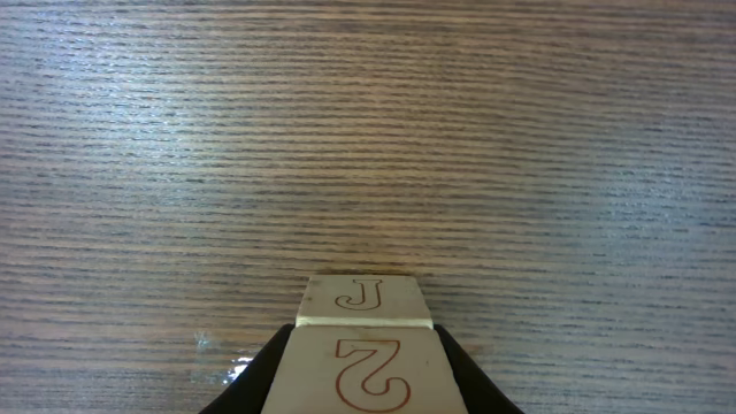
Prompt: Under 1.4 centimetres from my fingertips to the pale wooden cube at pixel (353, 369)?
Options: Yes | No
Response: No

